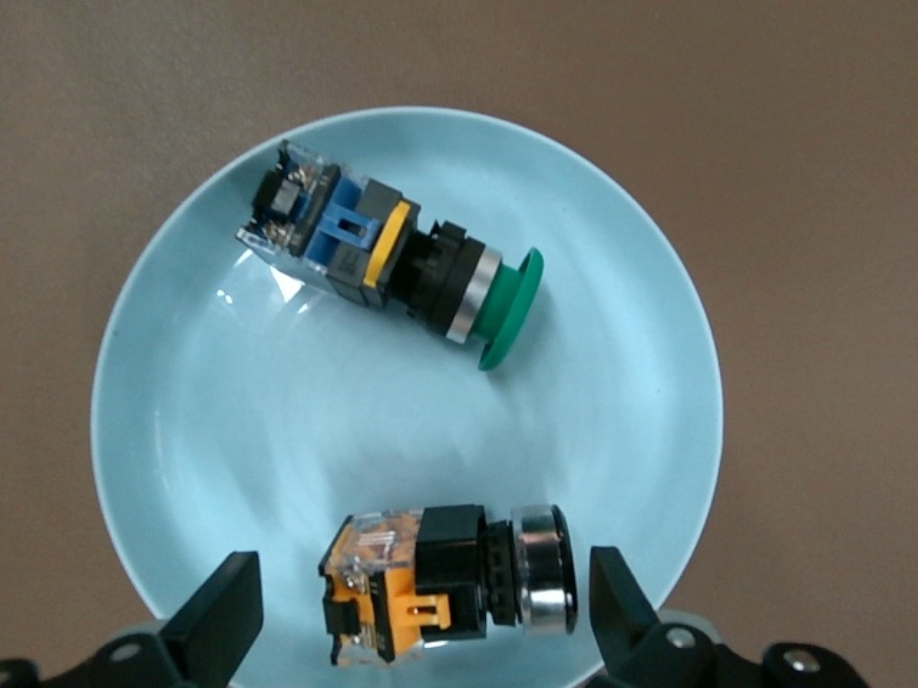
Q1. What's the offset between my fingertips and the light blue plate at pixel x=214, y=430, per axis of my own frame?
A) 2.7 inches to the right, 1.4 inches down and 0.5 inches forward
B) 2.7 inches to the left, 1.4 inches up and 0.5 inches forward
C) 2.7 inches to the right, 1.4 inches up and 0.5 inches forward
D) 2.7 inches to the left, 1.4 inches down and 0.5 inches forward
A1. B

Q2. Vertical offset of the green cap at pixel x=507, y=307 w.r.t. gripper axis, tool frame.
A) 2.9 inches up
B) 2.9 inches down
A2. A

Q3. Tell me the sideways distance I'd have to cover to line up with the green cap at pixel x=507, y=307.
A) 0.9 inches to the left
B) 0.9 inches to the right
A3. B

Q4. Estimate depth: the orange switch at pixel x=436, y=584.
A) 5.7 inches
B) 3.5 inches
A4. A

